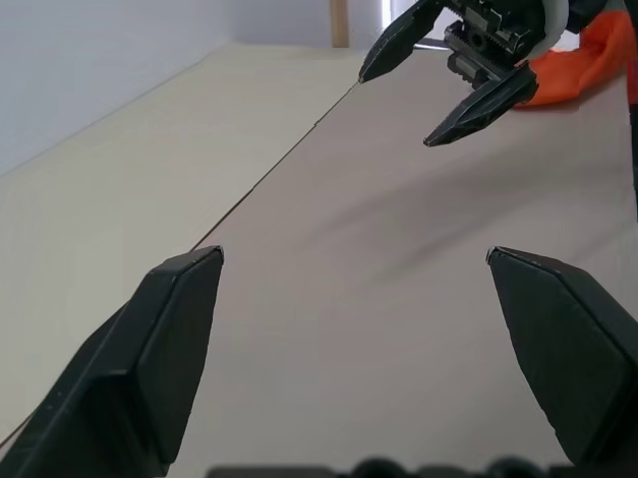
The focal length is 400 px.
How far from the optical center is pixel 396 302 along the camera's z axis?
0.976ft

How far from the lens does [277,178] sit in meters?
0.443

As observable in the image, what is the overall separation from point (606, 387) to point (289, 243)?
0.993 ft

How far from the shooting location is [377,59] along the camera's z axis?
0.261m

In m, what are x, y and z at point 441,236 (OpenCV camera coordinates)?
(0.106, -0.002, 0.347)

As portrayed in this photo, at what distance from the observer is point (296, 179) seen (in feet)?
1.438

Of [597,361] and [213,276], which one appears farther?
[213,276]

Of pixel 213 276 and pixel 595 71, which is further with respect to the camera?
pixel 595 71

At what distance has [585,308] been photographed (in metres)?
0.069

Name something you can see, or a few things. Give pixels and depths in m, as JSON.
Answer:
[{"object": "shorts", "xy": [577, 67], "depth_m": 0.519}]

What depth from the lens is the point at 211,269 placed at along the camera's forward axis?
3.67 inches

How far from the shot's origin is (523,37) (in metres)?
0.221

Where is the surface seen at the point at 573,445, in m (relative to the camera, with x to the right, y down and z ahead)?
(0.045, 0.037, 0.070)

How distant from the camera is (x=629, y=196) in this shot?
362 mm

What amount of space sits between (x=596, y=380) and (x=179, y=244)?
1.157 ft

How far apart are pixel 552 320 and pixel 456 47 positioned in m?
0.226

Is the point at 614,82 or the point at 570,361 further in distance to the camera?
the point at 614,82

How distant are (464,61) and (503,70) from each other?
28 millimetres
